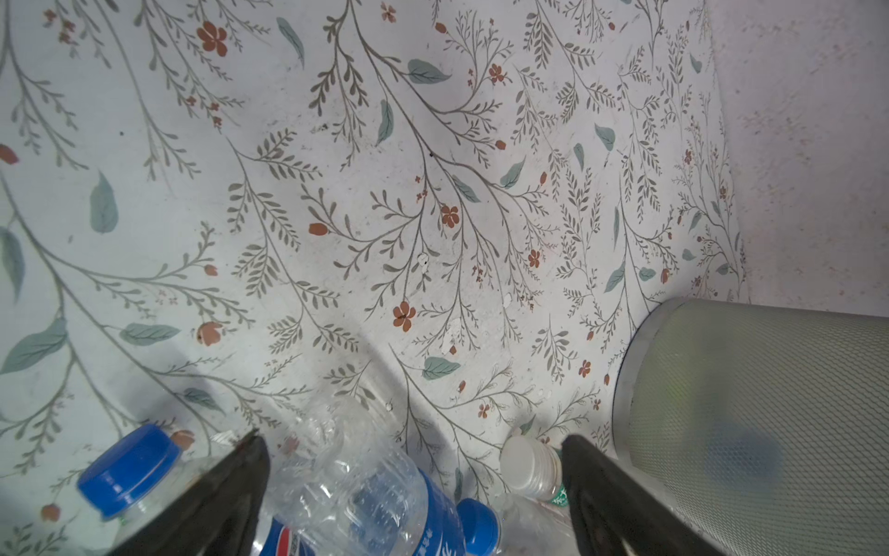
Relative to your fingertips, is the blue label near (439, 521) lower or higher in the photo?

Lower.

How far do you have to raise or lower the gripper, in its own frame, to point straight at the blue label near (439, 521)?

Down by 11.1cm.

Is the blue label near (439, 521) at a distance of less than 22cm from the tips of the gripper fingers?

Yes.

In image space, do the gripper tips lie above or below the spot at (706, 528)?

Above.

